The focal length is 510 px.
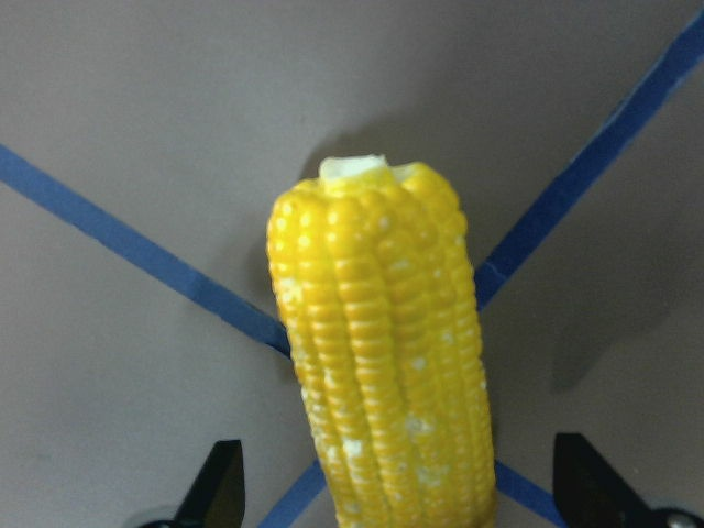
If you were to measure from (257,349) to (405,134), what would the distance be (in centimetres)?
8.2

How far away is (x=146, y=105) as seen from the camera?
0.461ft

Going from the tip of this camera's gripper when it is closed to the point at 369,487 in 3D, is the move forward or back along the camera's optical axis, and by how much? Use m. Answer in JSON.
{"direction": "back", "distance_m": 0.032}

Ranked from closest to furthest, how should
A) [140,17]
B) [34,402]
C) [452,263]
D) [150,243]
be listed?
[452,263] < [140,17] < [150,243] < [34,402]

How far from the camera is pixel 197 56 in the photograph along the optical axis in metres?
0.136

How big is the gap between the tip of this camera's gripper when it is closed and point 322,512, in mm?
47

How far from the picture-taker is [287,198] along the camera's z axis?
0.370 ft

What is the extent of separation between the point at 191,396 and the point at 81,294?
0.158 feet

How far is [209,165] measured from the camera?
0.145m

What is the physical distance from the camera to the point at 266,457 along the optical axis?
0.588 ft

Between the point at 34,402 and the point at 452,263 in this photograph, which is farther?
the point at 34,402

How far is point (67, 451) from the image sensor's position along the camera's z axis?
0.592 ft

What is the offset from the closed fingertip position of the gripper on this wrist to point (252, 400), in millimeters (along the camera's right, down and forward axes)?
(-47, -12, 12)

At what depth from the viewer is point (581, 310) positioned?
157 mm

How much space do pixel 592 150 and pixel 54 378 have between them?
18.4 centimetres

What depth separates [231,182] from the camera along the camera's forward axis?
14.7cm

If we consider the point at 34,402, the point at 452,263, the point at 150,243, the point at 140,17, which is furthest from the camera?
the point at 34,402

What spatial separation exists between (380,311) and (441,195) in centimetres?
2.9

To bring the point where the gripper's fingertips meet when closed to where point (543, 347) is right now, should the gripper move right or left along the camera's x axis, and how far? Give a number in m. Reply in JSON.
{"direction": "right", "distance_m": 0.047}

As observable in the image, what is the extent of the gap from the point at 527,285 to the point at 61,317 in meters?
0.147

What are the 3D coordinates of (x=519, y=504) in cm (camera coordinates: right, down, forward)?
(5.8, 8.4, 18.0)

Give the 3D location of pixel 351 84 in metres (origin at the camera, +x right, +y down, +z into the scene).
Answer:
(-0.001, -0.049, 0.138)

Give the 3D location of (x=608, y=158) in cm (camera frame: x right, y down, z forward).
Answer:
(7.1, -3.0, 14.3)

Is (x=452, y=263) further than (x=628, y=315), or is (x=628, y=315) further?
(x=628, y=315)

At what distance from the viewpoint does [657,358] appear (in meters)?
0.162

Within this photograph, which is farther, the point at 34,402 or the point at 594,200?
the point at 34,402

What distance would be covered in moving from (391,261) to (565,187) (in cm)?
7.1
